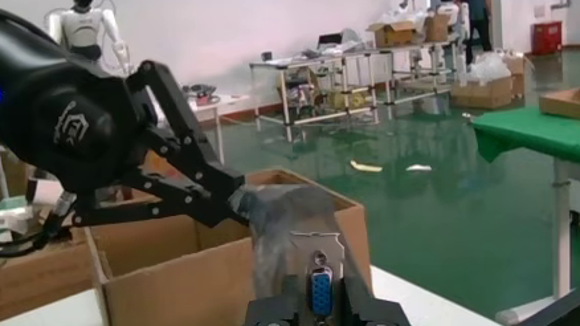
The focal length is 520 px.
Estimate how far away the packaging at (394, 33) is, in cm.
512.4
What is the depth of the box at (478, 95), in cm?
472.2
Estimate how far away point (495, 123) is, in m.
1.58
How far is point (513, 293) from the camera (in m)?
1.94
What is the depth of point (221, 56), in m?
5.55
